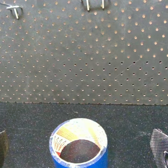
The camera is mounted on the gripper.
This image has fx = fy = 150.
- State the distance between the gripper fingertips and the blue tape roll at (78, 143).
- Approximately 200 millimetres
